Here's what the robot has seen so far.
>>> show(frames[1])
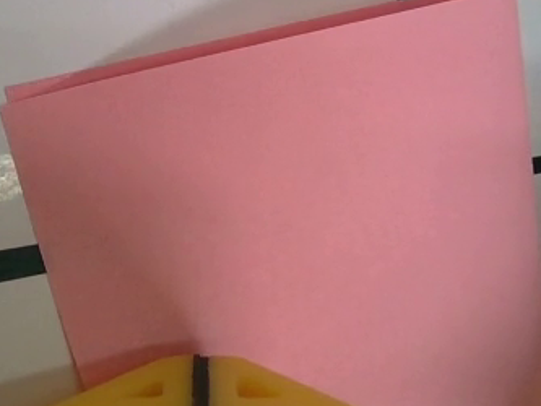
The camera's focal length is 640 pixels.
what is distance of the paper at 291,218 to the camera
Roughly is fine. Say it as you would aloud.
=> Ninety-six millimetres.
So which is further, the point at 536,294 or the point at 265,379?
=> The point at 536,294.
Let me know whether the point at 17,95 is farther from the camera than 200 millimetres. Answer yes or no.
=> No.
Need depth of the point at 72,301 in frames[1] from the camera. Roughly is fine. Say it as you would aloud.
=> Eighty-four millimetres.
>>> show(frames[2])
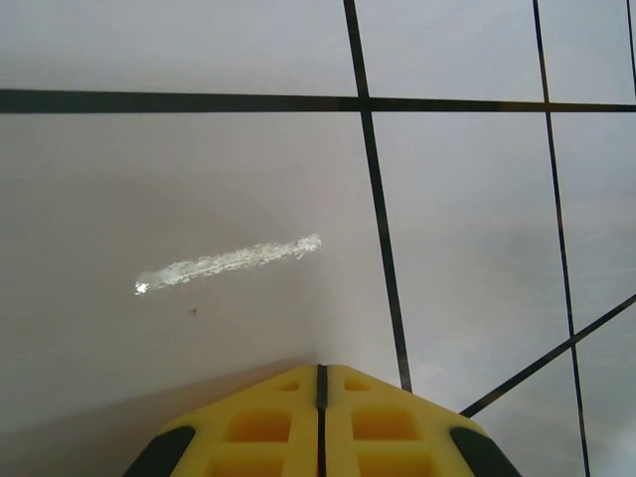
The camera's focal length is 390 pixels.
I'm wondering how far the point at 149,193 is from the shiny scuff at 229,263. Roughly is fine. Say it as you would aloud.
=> Twenty-two millimetres.
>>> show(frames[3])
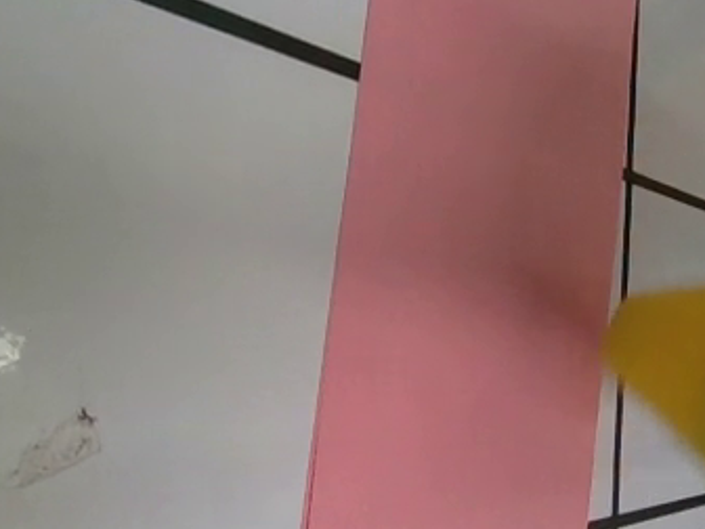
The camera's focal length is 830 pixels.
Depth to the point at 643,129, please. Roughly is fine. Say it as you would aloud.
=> Two hundred forty-five millimetres.
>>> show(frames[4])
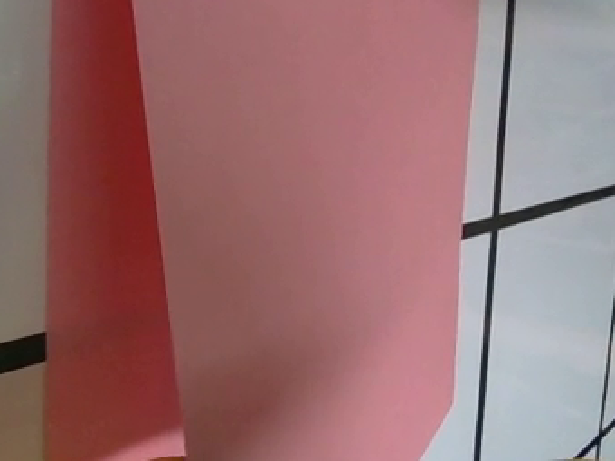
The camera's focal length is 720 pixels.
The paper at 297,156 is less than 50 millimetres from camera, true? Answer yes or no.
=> No.
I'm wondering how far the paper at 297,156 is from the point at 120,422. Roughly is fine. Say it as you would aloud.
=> Fifty-one millimetres.
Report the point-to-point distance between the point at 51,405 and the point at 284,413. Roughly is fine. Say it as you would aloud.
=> Forty-six millimetres.
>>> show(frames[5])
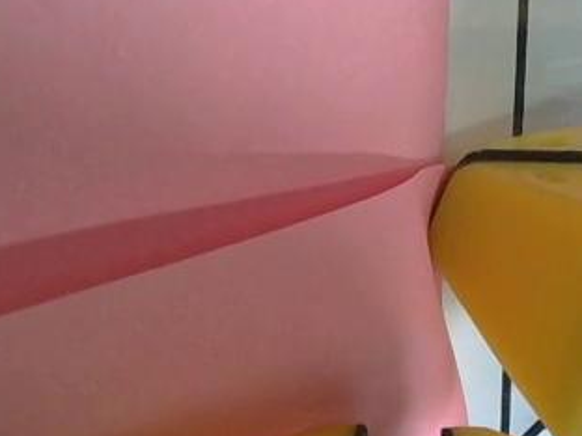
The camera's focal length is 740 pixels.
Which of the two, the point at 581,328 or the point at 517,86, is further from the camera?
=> The point at 517,86.
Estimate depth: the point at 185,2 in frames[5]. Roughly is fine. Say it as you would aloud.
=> Seventy-three millimetres.
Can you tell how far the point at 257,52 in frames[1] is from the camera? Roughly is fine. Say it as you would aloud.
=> Ninety millimetres.
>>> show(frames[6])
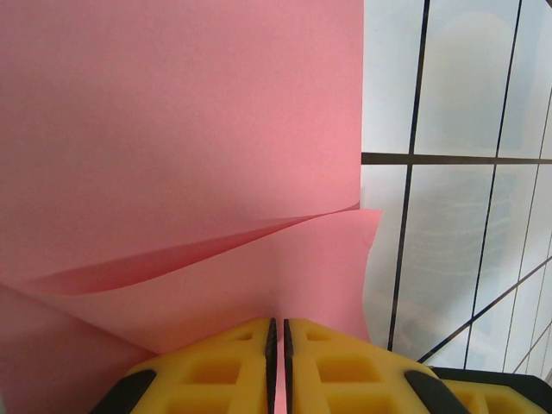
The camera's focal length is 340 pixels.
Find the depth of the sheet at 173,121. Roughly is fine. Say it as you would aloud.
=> Sixty-eight millimetres.
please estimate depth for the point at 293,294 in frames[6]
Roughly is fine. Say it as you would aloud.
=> Ninety-eight millimetres.
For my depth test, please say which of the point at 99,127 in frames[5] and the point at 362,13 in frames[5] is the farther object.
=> The point at 362,13 in frames[5].
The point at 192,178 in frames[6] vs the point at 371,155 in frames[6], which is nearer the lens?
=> The point at 192,178 in frames[6].
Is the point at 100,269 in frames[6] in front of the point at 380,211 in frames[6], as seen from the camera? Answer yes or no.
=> Yes.
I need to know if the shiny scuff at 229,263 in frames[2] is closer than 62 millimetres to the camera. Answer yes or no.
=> No.
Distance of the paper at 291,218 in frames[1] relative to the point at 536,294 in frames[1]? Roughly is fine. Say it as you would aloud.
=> Fifty-nine millimetres.
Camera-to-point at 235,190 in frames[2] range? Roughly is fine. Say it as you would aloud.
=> Eighty-six millimetres.
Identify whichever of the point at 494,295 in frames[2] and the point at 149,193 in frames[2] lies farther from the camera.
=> The point at 494,295 in frames[2].
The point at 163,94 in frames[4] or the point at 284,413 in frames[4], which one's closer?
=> The point at 163,94 in frames[4].
